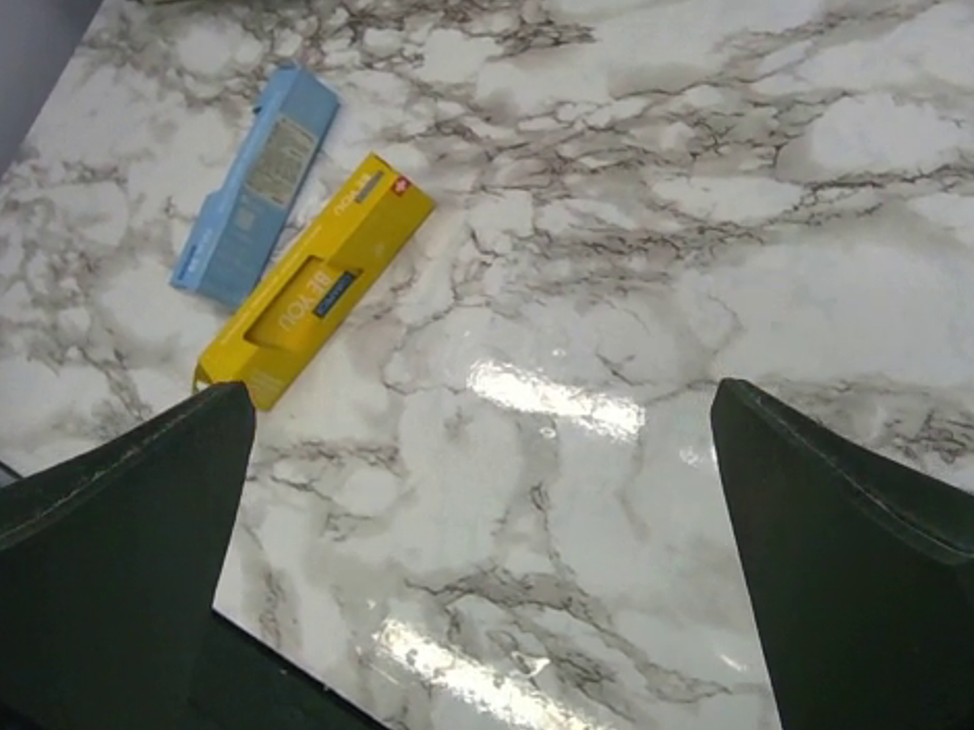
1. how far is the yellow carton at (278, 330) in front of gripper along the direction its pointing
~20.5 centimeters
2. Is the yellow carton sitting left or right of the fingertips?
Left
